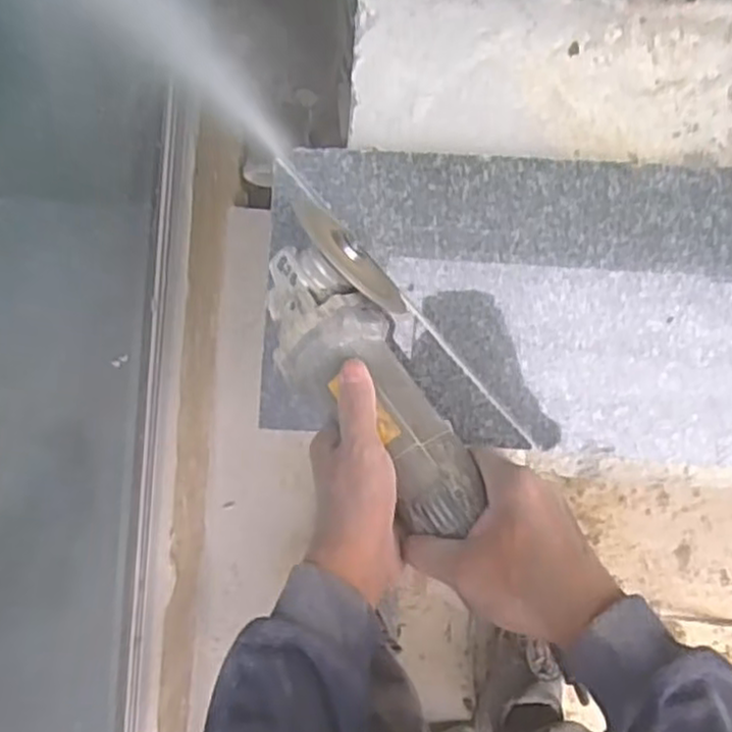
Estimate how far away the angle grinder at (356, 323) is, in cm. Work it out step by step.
Endpoints: (275, 253), (483, 512)
Physical size ≈ 22.4 cm
Size in the image = √((483 - 275)² + (512 - 253)²) = 332 px
Focal length ≈ 750 px
Depth = focal length × physical size / size in the image = 750 × 22.4 / 332 = 50.6 cm
